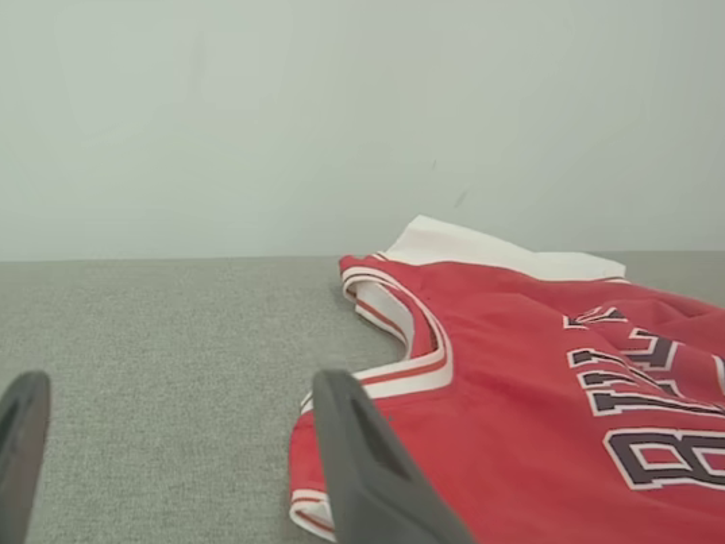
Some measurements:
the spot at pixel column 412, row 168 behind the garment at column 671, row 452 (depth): 0.403 metres
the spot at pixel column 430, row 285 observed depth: 0.404 metres
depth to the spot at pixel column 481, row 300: 0.399 metres
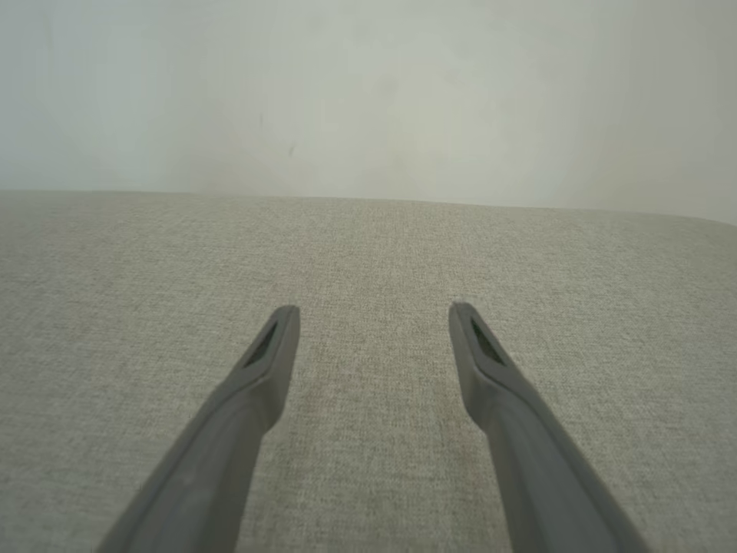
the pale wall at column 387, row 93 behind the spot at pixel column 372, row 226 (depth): 0.164 metres
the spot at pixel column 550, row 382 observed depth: 0.142 metres
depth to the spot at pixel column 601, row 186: 0.446 metres
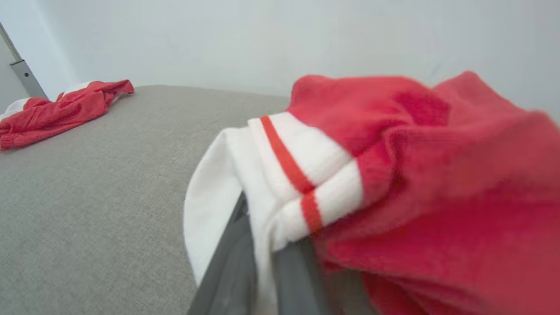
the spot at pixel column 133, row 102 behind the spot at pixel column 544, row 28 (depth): 0.097 metres
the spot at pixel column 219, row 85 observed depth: 0.662 metres
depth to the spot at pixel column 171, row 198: 0.227 metres
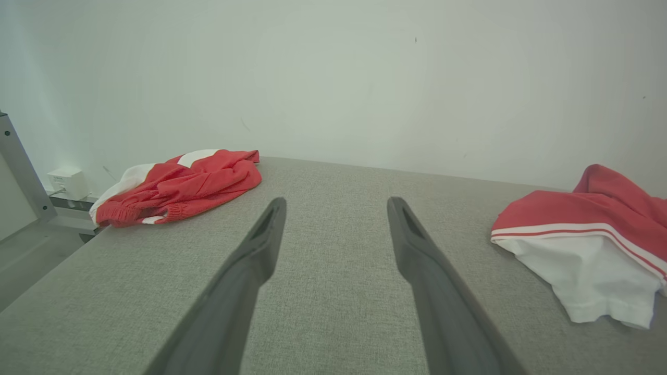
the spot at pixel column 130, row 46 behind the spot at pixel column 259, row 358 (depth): 0.391 metres
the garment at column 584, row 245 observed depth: 0.226 metres
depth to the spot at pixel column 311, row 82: 0.586 metres
